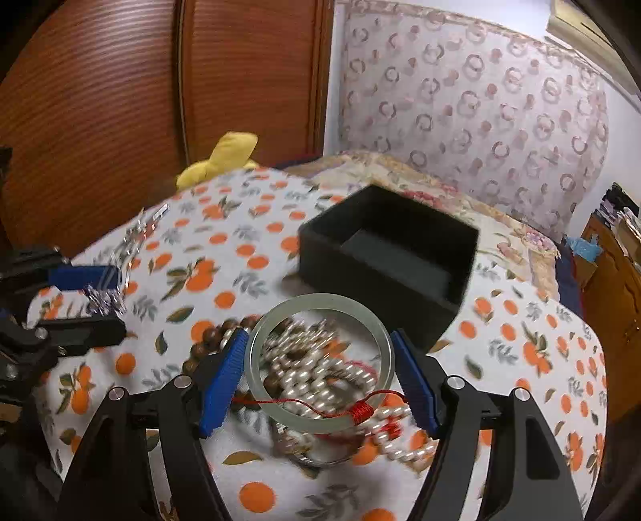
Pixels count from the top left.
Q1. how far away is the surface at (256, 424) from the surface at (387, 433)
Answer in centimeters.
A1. 8.2

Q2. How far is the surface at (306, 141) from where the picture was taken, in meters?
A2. 1.184

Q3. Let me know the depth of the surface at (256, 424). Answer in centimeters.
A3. 13.0

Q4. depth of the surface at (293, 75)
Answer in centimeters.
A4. 86.5

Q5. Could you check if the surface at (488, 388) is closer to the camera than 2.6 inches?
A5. No

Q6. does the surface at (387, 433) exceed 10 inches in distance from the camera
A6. No

